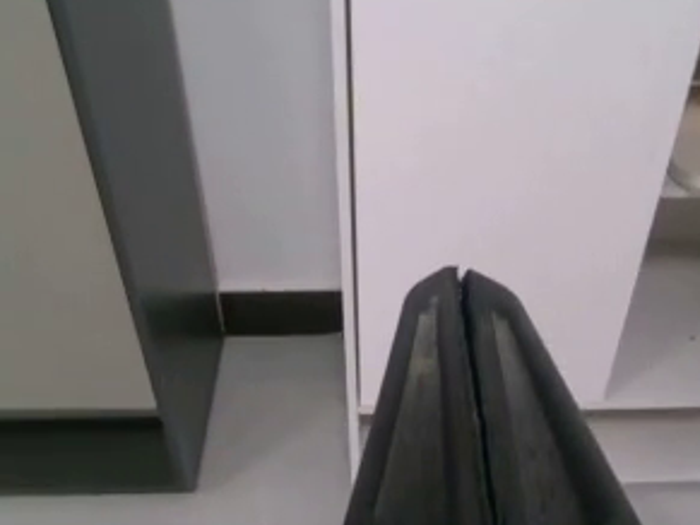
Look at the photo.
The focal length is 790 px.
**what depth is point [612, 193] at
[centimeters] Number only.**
69.6

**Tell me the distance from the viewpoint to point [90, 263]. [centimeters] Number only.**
73.6

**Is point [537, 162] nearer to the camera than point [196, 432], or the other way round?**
point [537, 162]

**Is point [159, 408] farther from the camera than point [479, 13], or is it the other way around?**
point [159, 408]

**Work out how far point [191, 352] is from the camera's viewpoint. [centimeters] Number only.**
96.1

